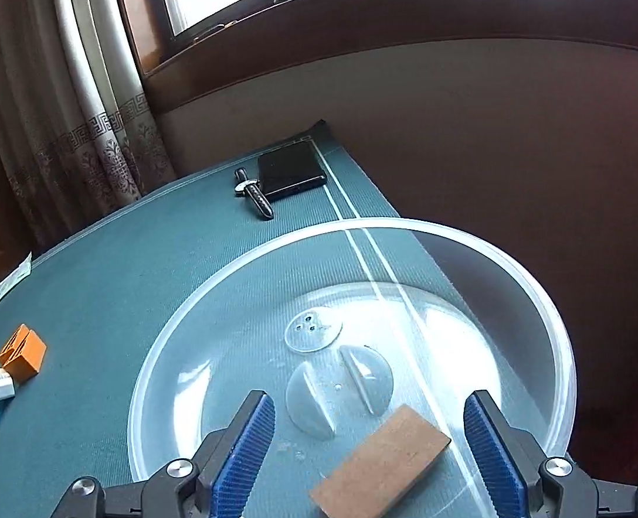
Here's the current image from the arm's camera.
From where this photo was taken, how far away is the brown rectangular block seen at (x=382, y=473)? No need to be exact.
12 centimeters

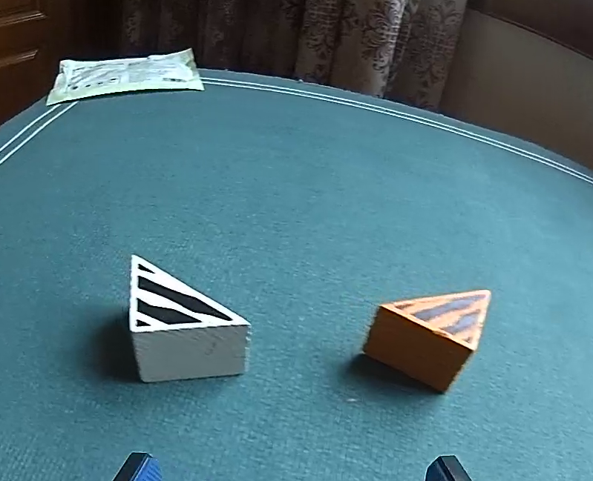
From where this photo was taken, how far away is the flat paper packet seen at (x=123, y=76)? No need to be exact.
40 centimeters

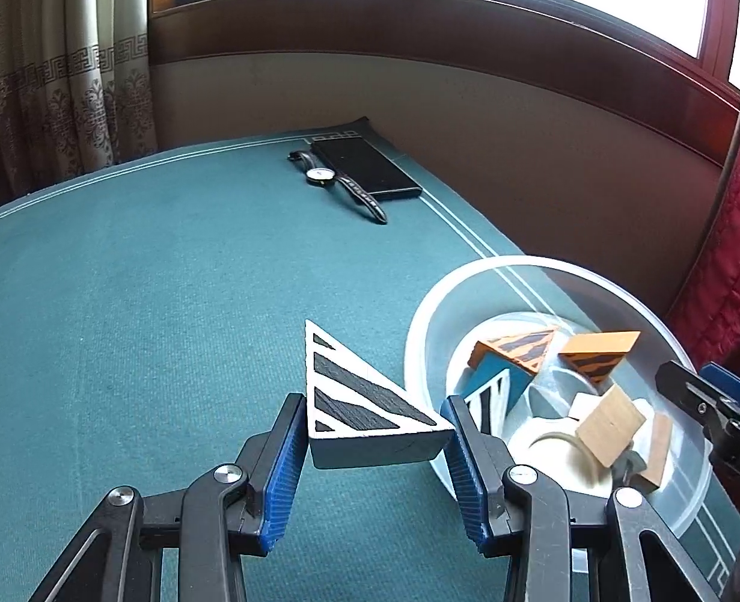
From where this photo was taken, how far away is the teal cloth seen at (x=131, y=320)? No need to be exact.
23 centimeters

